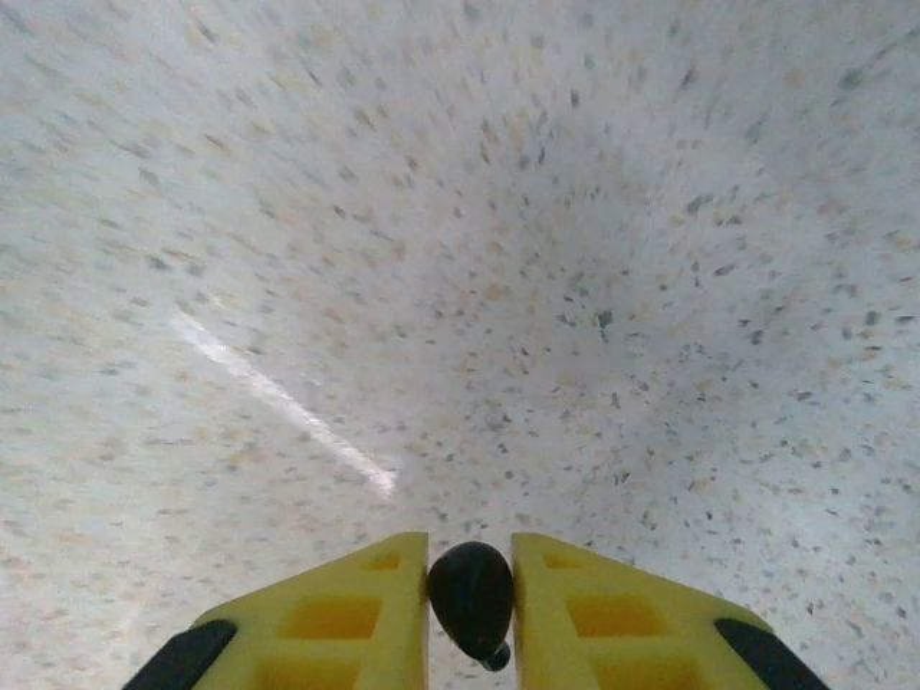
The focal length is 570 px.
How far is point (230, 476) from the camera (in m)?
0.16
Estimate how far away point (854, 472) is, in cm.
13.7
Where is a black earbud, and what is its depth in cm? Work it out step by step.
Location: (470, 597)
Opposite edges: (470, 542), (470, 657)
Size in pixels = 657 − 542 = 115 px
Real size ≈ 1.7 cm
Depth = focal length × real size ÷ size in pixels = 570 × 1.7 ÷ 115 = 8.4 cm
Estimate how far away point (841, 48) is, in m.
0.11
